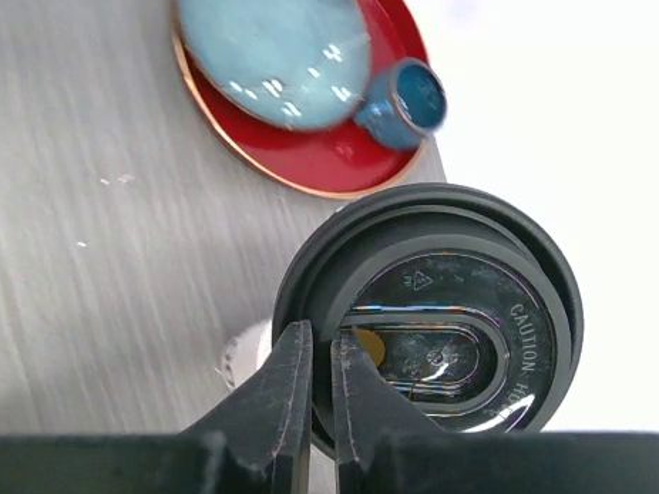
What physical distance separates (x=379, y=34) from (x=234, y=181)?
25.3 centimetres

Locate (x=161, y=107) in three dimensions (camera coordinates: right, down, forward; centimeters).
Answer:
(-14.8, -12.2, 49.5)

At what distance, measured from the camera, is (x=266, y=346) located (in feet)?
1.249

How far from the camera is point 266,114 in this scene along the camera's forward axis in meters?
0.517

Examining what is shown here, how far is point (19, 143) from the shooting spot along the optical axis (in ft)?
1.406

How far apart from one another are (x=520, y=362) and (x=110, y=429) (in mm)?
368

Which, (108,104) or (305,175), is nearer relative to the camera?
(108,104)

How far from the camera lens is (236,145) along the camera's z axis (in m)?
0.496

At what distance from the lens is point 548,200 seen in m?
0.607

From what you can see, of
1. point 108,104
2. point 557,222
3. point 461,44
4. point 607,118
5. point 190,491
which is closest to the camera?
point 190,491

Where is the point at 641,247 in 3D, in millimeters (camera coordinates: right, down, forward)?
(302, 0, 535)

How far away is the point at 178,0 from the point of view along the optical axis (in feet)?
1.607

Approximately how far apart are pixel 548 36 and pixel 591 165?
0.140 meters

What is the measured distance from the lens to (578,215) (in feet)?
1.912

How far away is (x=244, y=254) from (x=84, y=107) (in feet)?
0.588

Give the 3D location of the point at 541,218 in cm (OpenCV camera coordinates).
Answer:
(23.5, -3.1, 61.9)

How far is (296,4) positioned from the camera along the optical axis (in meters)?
0.577

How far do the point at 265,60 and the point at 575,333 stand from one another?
0.464 metres

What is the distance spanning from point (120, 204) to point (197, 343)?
5.19 inches

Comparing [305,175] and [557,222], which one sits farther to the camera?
[557,222]

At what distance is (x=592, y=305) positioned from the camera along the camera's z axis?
1.921 ft

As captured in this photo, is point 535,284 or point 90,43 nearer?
point 535,284

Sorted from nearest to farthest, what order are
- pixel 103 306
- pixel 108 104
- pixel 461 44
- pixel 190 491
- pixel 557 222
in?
pixel 190 491 < pixel 103 306 < pixel 108 104 < pixel 557 222 < pixel 461 44
